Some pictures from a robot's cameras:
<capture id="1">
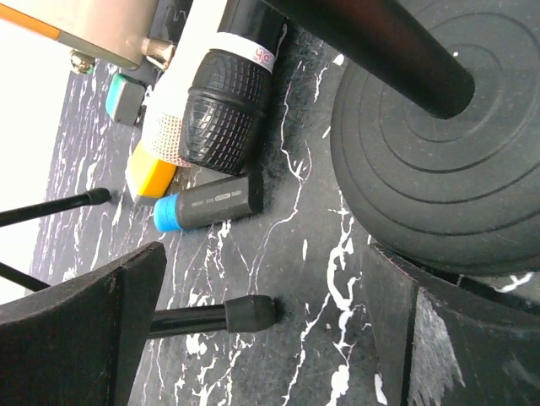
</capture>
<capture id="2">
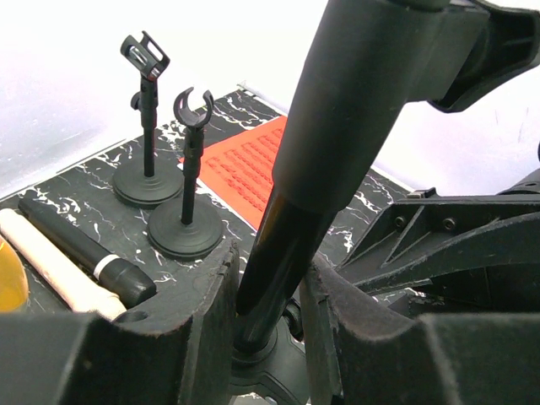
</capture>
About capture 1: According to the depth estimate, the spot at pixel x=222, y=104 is 19 cm from the camera.
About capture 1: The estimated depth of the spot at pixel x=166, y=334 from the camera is 18 cm.
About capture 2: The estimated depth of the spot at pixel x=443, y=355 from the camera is 3 cm.
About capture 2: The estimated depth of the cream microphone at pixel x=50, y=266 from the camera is 43 cm.
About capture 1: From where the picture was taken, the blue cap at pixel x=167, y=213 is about 26 cm away.
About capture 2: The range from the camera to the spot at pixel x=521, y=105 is 62 cm.
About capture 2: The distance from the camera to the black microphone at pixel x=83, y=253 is 45 cm.
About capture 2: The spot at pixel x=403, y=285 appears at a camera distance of 17 cm.
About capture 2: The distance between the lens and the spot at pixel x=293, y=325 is 17 cm.
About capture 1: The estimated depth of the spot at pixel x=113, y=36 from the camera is 26 cm.
